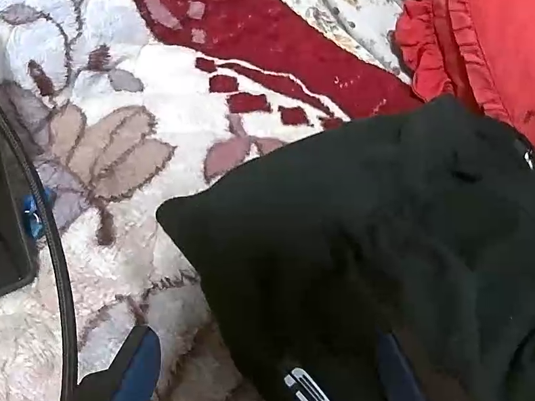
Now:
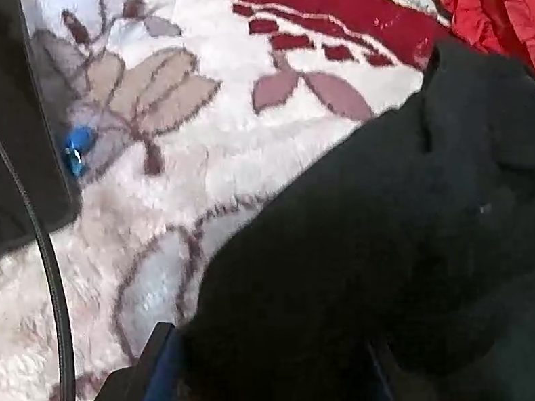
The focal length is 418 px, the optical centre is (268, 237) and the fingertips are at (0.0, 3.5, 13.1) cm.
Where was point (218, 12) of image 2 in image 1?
[181, 67]
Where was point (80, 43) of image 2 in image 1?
[45, 95]
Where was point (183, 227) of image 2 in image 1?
[131, 298]
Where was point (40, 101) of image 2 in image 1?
[2, 156]
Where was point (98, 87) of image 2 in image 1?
[60, 143]
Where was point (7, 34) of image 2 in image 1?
out of view
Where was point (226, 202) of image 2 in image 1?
[171, 276]
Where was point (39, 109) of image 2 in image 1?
[1, 164]
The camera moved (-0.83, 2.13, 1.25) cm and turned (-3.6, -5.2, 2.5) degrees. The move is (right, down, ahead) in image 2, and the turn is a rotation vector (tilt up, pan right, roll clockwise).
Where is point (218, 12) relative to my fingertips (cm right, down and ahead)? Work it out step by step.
Match in image 1: (181, 67)
Lens distortion: too large to triangulate
Estimated depth ≈ 26.7 cm
Right of the camera ≈ -3.6 cm
Down from the camera ≈ -16.1 cm
Offset = (right, down, depth) − fingertips = (-3.6, -16.1, 26.7) − (0.0, 3.5, 13.1) = (-3.6, -19.6, 13.6) cm
Between the fingers? no
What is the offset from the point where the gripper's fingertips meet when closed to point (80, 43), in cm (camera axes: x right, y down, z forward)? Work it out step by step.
Match in image 1: (45, 95)
Lens distortion: too large to triangulate
Estimated depth ≈ 21.6 cm
Right of the camera ≈ -11.4 cm
Down from the camera ≈ -11.9 cm
Offset = (right, down, depth) − fingertips = (-11.4, -11.9, 21.6) − (0.0, 3.5, 13.1) = (-11.4, -15.4, 8.5) cm
Between the fingers? no
